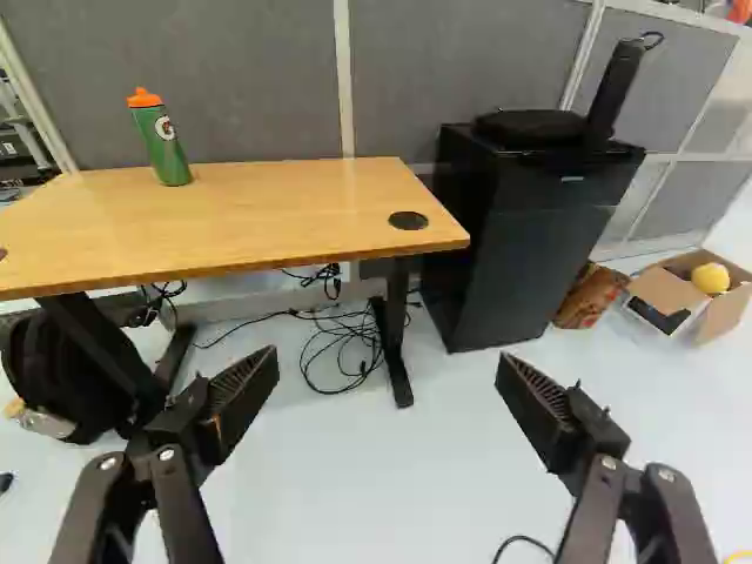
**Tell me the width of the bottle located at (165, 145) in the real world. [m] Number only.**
0.074

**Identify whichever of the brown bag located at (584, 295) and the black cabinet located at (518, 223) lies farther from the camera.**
brown bag

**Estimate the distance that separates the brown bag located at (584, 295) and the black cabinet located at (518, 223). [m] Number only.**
0.650

